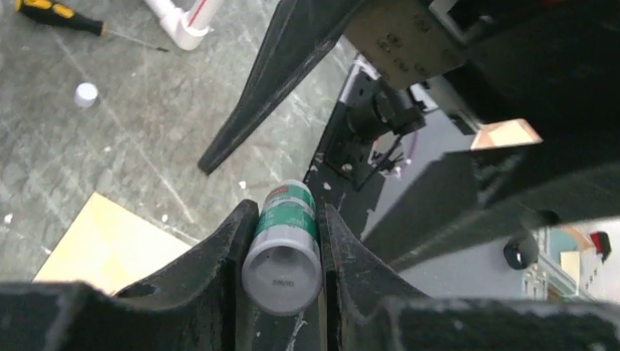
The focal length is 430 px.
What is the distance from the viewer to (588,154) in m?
0.116

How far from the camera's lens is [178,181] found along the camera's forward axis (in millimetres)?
495

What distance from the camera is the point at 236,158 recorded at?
1.794ft

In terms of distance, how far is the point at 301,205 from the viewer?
0.427 ft

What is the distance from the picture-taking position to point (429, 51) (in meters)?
0.144

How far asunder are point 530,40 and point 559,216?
5.2 centimetres

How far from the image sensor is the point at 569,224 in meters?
0.128

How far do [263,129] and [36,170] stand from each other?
0.269m

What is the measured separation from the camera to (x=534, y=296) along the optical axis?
33.10 inches

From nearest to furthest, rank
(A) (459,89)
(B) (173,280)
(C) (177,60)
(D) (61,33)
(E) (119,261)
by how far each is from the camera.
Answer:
(B) (173,280) < (A) (459,89) < (E) (119,261) < (D) (61,33) < (C) (177,60)

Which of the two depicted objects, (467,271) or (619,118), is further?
(467,271)

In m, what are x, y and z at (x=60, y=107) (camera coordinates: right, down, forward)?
(-0.259, -0.071, 0.444)

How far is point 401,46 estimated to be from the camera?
15.1 cm

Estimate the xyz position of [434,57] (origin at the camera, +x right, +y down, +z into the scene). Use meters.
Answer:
(0.042, -0.040, 0.144)

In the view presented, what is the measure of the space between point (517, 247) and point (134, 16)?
2.454 ft

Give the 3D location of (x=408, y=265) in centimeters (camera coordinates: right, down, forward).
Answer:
(3.4, 3.1, 15.0)

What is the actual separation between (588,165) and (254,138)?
0.483m

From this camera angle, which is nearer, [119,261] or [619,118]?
[619,118]

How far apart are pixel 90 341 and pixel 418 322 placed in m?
0.030

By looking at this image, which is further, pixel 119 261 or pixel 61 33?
pixel 61 33

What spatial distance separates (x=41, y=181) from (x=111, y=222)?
0.249 feet

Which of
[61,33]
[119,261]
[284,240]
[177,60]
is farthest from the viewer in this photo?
[177,60]

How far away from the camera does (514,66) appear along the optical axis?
0.409ft
